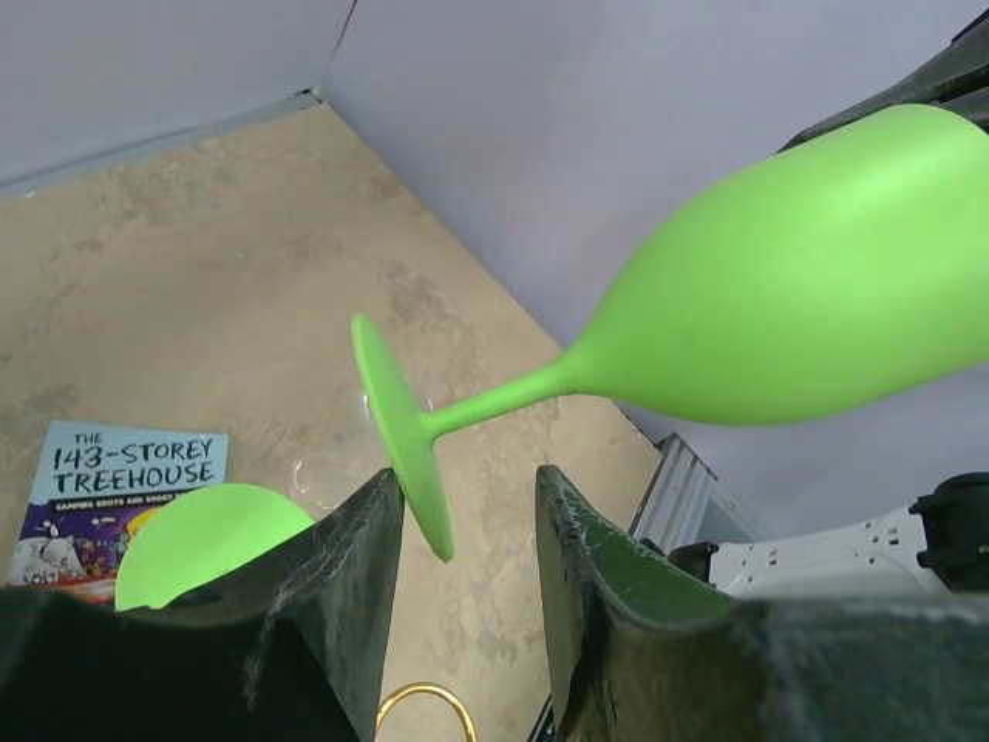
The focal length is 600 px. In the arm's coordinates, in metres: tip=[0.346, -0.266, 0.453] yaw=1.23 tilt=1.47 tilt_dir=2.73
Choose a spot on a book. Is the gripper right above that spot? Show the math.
Book: at (104, 478)
Where the gripper would land: (435, 502)
Gap right in the image ≈ -0.101 m
Gap up in the image ≈ 0.141 m
Image right, in the arm's axes = (cos(yaw), sin(yaw)) = (cos(1.23), sin(1.23)) = (0.334, 0.942)
Image up, in the arm's axes = (-sin(yaw), cos(yaw)) = (-0.942, 0.334)
Move = gap right × image right + gap up × image up = -0.101 × (0.334, 0.942) + 0.141 × (-0.942, 0.334) = (-0.167, -0.048) m
Target = tip + move = (0.346, -0.266) + (-0.167, -0.048) = (0.179, -0.314) m
Distance to move = √((-0.167)² + (-0.048)²) = 0.174 m
Lined up (within 0.02 m)? 0.174 ≥ 0.02, so no
